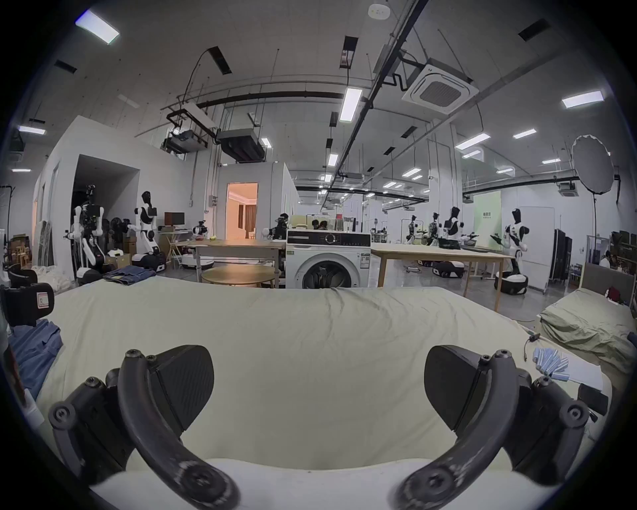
Give the depth of the point at (x=348, y=143) relative to the camera. Report lengths in m.

~5.50 metres

Is it the case that the point at (x=352, y=113) is closer to the camera than the point at (x=399, y=144)? Yes or no?

yes

In three-dimensional space, how far apart are the point at (x=358, y=180) and the point at (x=348, y=143), in m?

~2.64 metres

How far from the camera would you say the point at (x=358, y=180) is, in m?

~7.99 metres

Depth reading at the point at (x=218, y=227), in m?

~5.94 metres

